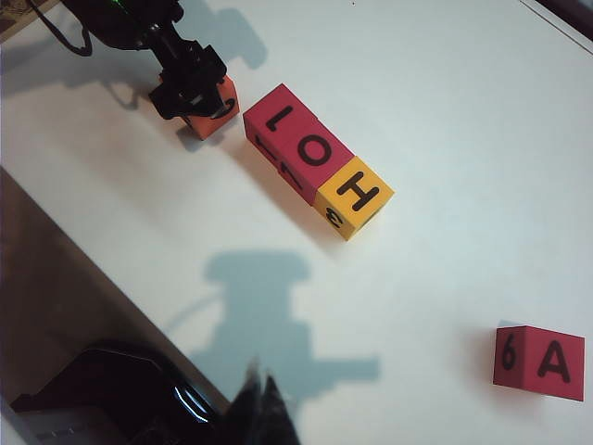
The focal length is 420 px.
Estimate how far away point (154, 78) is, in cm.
45.1
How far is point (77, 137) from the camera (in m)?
0.428
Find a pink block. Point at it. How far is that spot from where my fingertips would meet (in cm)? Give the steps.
Where the fingertips would meet: at (262, 385), depth ≈ 9.6 cm
Pink block: at (313, 153), depth ≈ 36.5 cm
Forward = object depth - fingertip depth = 36.5 - 9.6 = 26.9 cm
Right of the fingertips ≈ 1.9 cm
Down from the fingertips ≈ -9.6 cm
Total distance = sqrt(forward^2 + right^2 + down^2) = sqrt(26.9^2 + 1.9^2 + (-9.6)^2) = 28.6 cm
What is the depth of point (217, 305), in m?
0.390
